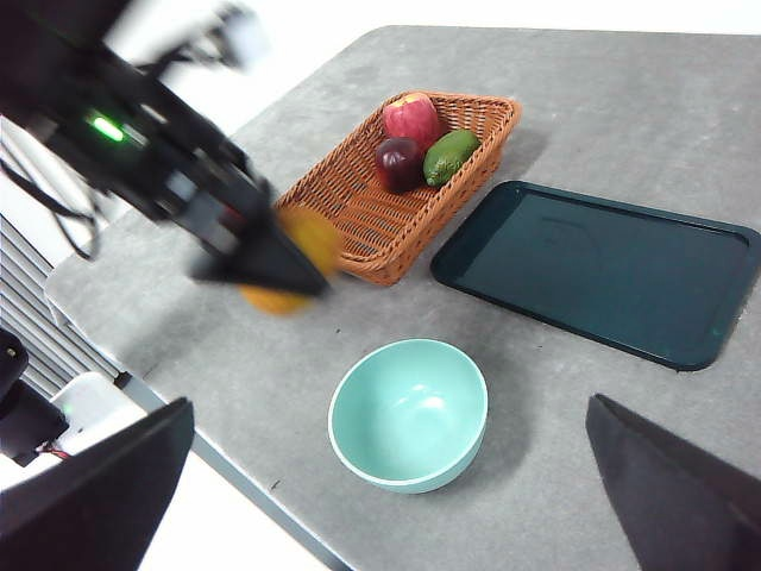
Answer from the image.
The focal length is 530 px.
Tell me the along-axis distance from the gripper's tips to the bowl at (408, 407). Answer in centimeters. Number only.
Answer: 27.3
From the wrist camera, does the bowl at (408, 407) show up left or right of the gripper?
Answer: right
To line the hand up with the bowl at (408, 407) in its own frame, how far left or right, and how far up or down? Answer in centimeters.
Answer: right: 1.5, down: 18.4
